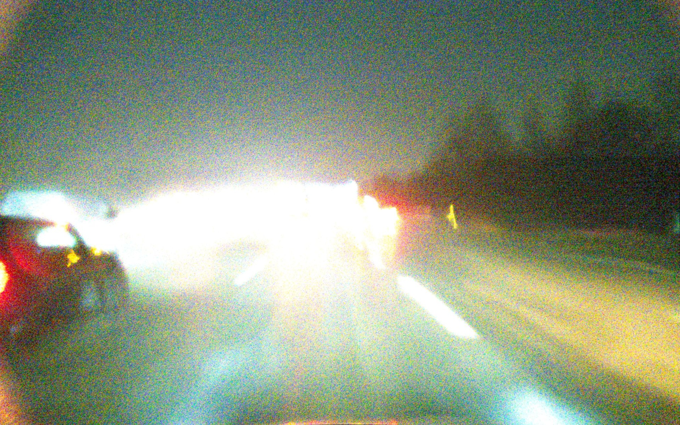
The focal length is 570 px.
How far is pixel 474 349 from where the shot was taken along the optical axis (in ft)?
21.6

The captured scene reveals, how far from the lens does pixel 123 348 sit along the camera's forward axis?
6496 mm

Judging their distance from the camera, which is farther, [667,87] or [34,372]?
[667,87]

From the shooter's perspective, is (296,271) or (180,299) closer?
(180,299)

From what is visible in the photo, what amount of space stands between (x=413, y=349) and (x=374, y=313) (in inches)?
87.7

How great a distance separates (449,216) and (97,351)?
5608cm

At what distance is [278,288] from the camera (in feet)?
38.5

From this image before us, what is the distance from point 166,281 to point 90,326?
514cm

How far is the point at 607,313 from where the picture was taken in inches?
355

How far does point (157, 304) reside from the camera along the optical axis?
9.21m

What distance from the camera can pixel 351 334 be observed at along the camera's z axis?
7291 mm

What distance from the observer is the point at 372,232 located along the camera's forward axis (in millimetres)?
42430

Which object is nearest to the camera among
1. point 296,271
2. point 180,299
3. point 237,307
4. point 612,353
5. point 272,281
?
point 612,353

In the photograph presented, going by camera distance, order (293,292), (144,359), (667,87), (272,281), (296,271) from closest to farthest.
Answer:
(144,359)
(293,292)
(272,281)
(296,271)
(667,87)

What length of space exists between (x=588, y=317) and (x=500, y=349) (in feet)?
8.87

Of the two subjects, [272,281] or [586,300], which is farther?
[272,281]

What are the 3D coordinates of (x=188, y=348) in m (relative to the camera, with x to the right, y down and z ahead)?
(-1.77, 1.50, 6.45)

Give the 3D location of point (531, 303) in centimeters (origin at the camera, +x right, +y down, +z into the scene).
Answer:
(323, 156, 994)

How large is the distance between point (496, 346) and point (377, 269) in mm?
8859

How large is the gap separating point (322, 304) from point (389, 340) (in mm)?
2783

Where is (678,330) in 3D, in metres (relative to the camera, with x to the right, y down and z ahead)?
(4.48, 1.56, 7.70)

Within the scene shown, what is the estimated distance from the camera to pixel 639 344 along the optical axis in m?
6.94

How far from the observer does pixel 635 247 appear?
24453mm
